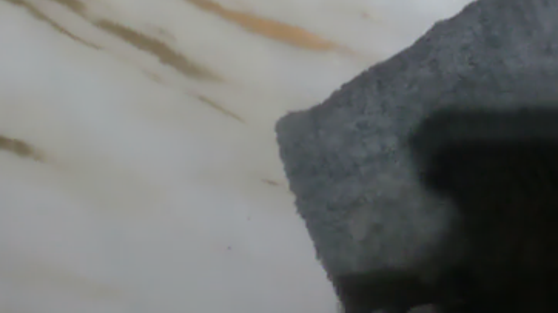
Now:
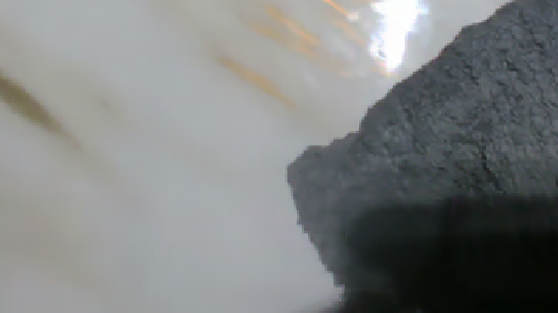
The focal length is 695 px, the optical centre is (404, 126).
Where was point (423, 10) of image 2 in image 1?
out of view
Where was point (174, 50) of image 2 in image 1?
out of view
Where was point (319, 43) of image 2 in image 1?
out of view
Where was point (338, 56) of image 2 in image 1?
out of view
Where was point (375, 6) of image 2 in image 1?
out of view
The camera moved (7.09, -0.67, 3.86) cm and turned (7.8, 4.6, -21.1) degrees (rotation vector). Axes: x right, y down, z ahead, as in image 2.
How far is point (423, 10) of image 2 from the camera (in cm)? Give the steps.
Match in image 1: out of view, so can't triangulate
Estimated depth ≈ 22.5 cm
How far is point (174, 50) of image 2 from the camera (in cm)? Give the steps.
Match in image 1: out of view, so can't triangulate
Estimated depth ≈ 22.3 cm
